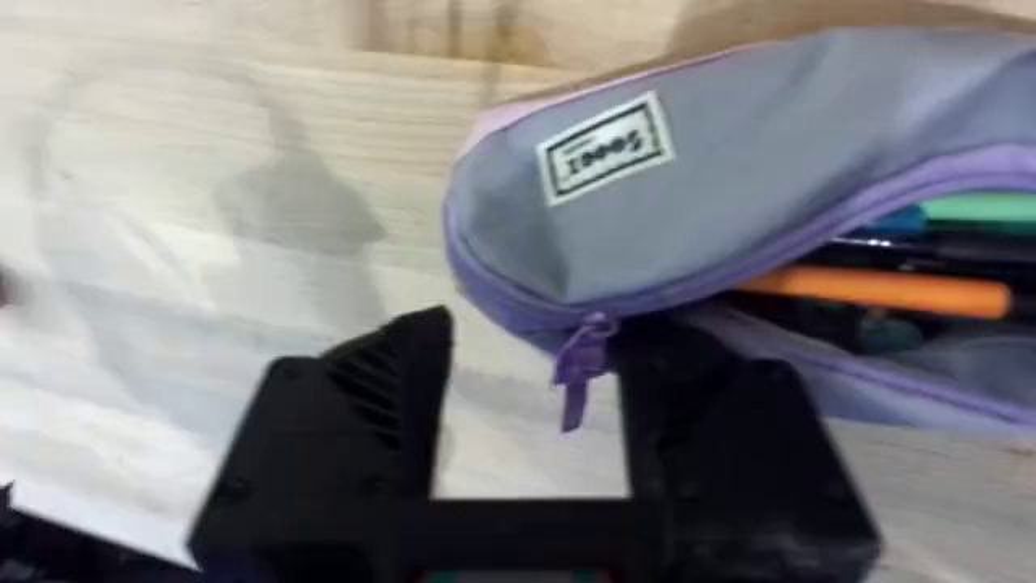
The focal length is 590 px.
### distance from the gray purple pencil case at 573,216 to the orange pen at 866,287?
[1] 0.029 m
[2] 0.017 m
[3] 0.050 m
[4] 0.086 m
4

